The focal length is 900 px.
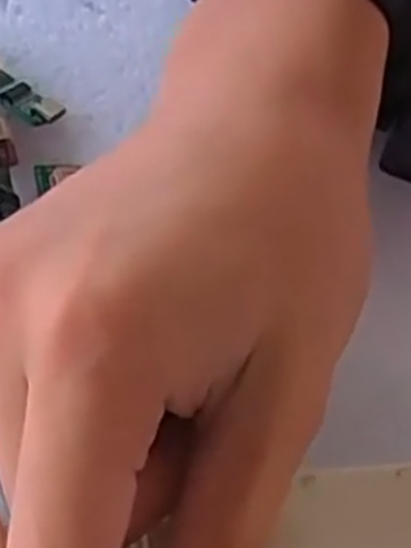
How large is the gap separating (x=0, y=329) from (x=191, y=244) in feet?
0.12

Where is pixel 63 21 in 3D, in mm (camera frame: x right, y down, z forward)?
(-43, -76, 263)

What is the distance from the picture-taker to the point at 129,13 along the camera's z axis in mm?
266

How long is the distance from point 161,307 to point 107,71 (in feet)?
0.41

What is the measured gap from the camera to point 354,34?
0.665ft

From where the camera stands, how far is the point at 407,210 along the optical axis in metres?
0.24

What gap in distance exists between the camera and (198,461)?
0.17 metres

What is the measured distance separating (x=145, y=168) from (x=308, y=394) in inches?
2.09

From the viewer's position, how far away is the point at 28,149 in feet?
0.80

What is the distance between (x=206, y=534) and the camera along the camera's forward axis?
0.556 feet

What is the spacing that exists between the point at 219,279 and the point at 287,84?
56 mm

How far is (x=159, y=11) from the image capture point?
266 mm

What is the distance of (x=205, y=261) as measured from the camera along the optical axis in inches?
6.26

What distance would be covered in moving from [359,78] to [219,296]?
7.2 cm

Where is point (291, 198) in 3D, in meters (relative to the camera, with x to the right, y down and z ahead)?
(0.016, -0.014, 0.172)

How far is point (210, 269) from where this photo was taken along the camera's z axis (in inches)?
6.26

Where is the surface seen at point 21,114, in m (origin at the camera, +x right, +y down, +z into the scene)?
(-0.051, -0.045, 0.245)

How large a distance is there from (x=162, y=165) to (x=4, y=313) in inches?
1.72
